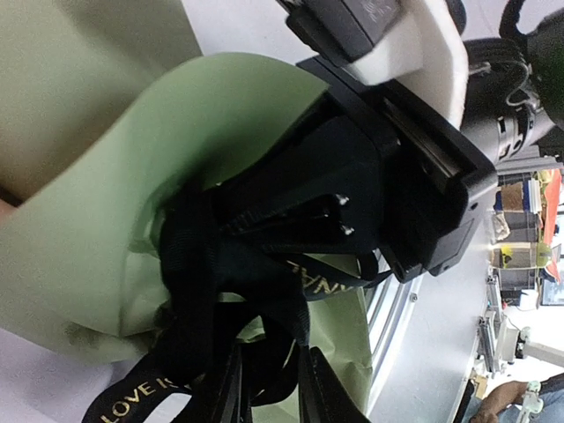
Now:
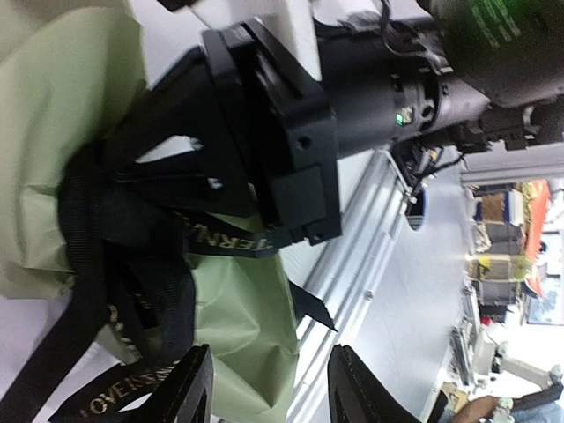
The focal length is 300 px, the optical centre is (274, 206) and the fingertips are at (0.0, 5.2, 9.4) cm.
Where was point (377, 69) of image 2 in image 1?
[487, 113]
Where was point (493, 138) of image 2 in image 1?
[549, 153]
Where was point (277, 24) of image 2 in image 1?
[418, 78]
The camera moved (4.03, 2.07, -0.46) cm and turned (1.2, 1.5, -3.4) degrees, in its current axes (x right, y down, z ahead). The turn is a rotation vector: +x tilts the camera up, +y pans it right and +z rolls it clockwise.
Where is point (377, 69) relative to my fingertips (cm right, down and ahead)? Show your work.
In image 1: (487, 113)
Lens distortion: too large to triangulate
Depth by eye ≈ 9.7 cm
Right of the camera ≈ 3.7 cm
Down from the camera ≈ -4.9 cm
Offset = (right, down, depth) - fingertips = (3.7, -4.9, 9.7) - (0.0, 5.2, 9.4) = (3.7, -10.1, 0.3) cm
Between the fingers? no
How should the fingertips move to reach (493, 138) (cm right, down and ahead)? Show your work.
In image 1: (549, 153)
Lens distortion: too large to triangulate
Depth by eye ≈ 13.6 cm
Right of the camera ≈ 12.4 cm
Down from the camera ≈ -3.8 cm
Offset = (right, down, depth) - fingertips = (12.4, -3.8, 13.6) - (0.0, 5.2, 9.4) = (12.4, -9.0, 4.2) cm
Between the fingers? no
